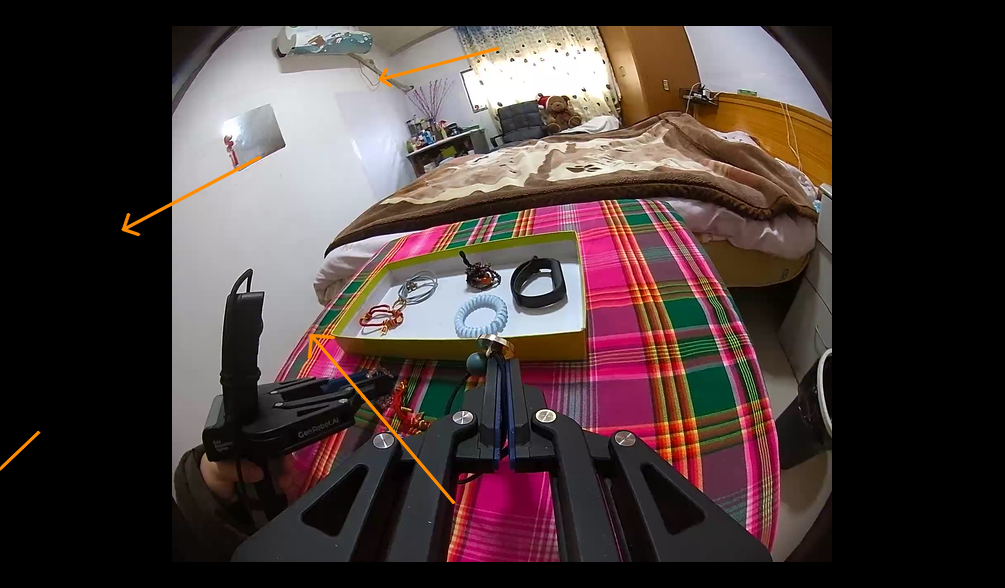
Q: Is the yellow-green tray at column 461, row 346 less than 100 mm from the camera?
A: No.
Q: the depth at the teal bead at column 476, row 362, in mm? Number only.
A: 122
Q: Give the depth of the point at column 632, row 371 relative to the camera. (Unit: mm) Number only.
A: 162
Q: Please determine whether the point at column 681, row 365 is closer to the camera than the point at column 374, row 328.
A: Yes.
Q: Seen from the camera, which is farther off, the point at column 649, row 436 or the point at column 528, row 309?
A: point at column 528, row 309
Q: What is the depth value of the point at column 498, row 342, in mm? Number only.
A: 120
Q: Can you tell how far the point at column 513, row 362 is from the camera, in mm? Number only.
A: 115
